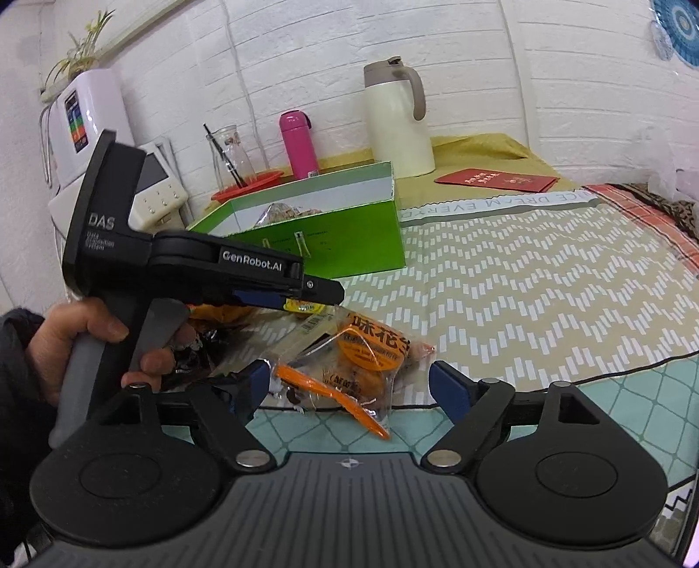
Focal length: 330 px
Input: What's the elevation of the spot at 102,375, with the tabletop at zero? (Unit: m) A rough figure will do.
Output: around 0.08 m
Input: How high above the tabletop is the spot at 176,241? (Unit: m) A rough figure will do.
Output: around 0.12 m
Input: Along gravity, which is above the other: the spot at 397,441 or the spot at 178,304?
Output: the spot at 178,304
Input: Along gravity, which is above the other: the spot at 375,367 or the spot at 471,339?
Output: the spot at 375,367
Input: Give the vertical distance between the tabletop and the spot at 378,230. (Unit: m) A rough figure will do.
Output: around 0.04 m
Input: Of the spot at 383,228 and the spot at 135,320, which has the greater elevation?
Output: the spot at 135,320
